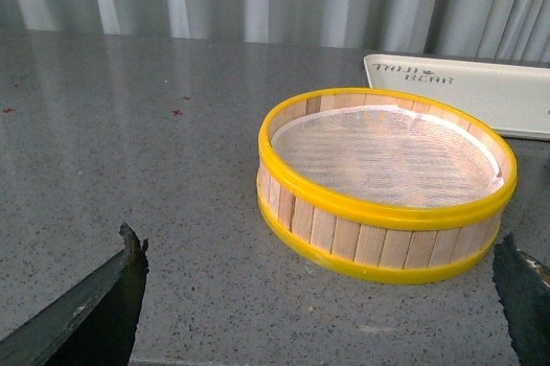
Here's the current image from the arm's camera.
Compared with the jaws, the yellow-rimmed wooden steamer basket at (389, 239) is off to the right.
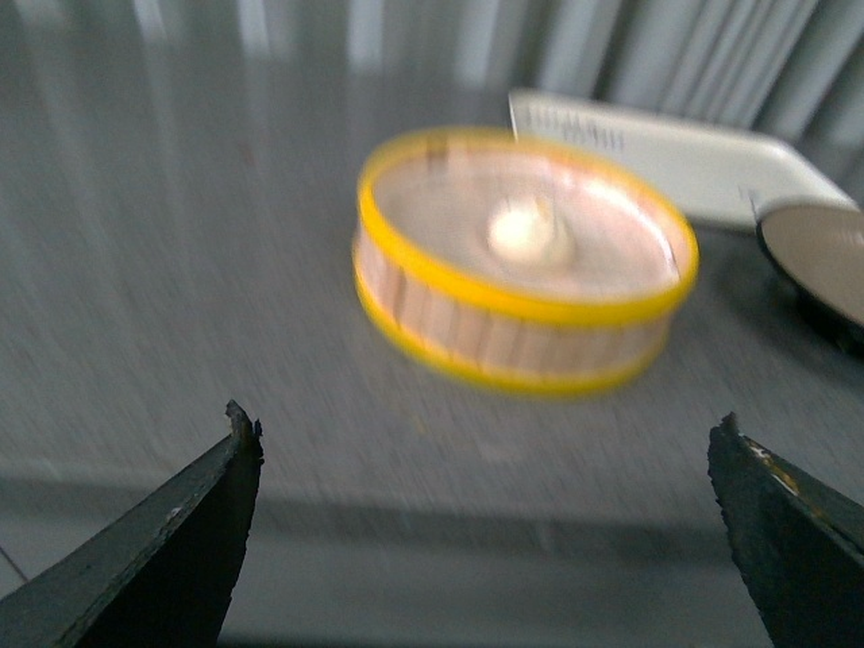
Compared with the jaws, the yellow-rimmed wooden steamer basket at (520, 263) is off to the right.
